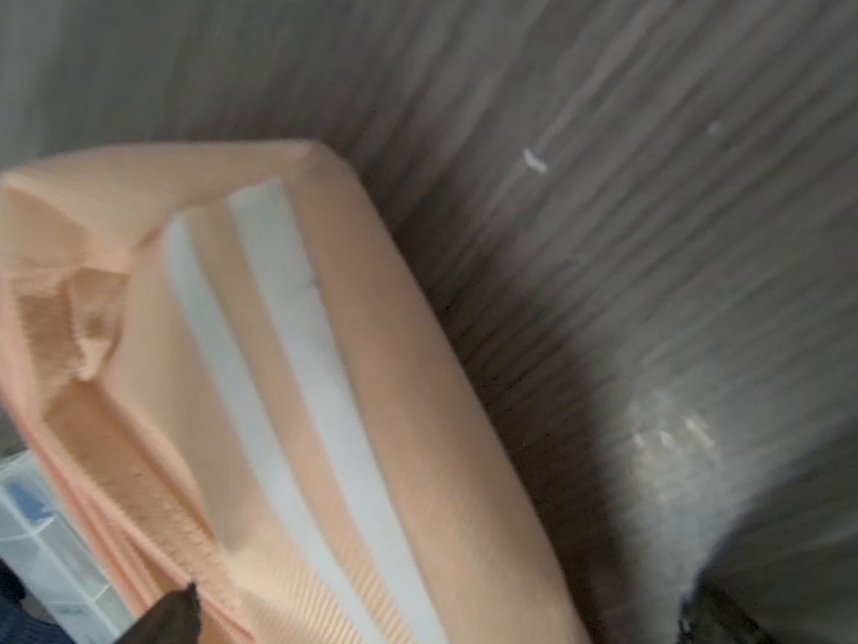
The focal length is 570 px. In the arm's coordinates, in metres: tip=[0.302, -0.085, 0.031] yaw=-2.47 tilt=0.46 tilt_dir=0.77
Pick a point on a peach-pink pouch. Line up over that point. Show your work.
Peach-pink pouch: pixel (287, 440)
Going straight down, the gripper lands at: (446, 614)
Offset right in the picture: about -0.019 m
Offset up in the picture: about 0.037 m
Picture right, in the arm's axes = (cos(yaw), sin(yaw)) = (cos(-2.47), sin(-2.47)) = (-0.783, -0.622)
Picture up, in the arm's axes = (-sin(yaw), cos(yaw)) = (0.622, -0.783)
Move = offset right * picture right + offset up * picture up = -0.019 * (-0.783, -0.622) + 0.037 * (0.622, -0.783) = (0.038, -0.017) m
Goal = tip + move = (0.302, -0.085) + (0.038, -0.017) = (0.340, -0.102) m
Length of the move = sqrt(0.038^2 + (-0.017)^2) = 0.042 m
Already lined up (within 0.02 m)? 0.042 >= 0.02, so no
